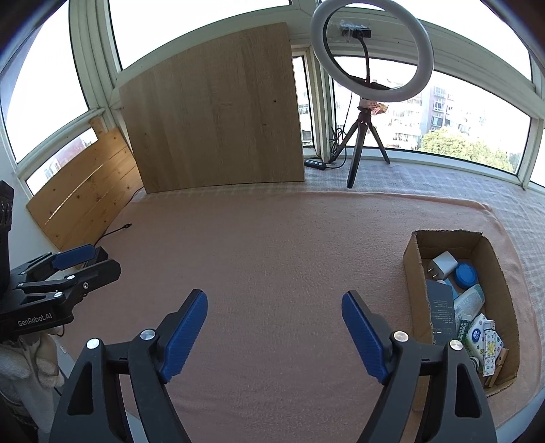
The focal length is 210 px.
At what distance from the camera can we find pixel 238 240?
1.343 feet

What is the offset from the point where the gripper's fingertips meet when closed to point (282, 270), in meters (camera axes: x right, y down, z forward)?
(0.014, 0.019, 0.214)

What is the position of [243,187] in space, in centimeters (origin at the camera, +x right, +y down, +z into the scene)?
(-8.1, -13.1, 54.2)

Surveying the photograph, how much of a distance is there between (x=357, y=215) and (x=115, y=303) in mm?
546

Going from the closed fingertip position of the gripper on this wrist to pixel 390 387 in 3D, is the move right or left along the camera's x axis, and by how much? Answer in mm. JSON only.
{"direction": "right", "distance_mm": 36}

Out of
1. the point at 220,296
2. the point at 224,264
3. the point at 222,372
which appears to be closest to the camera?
the point at 222,372

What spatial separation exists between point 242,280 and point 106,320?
1.050 feet

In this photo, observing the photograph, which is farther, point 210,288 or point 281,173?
point 281,173

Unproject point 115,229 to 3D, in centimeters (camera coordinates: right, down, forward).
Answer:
(-50.7, -2.3, 53.7)

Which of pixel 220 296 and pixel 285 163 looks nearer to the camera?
pixel 220 296

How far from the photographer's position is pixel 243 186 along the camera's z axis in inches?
21.46

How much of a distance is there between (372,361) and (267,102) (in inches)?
19.64

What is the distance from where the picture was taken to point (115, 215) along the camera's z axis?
1.935 ft

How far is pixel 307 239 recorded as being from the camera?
1.244 ft

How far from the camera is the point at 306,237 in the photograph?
384 mm

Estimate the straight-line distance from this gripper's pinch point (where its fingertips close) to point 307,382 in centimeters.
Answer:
17.6

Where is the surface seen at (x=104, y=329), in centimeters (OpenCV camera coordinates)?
(-35.2, 19.2, 29.9)

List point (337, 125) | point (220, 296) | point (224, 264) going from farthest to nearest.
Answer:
point (337, 125), point (224, 264), point (220, 296)

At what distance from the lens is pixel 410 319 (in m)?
0.239

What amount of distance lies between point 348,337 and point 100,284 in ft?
0.941

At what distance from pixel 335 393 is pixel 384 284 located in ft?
0.584

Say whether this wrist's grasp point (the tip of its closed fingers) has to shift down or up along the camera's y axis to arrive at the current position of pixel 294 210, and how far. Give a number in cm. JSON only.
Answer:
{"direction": "up", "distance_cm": 9.3}

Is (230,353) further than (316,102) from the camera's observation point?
No

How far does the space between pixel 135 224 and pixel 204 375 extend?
0.486 meters

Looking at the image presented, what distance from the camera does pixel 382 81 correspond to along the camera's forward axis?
30.9cm

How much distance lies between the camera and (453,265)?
0.244 m

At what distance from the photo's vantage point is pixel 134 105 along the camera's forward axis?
1.484 ft
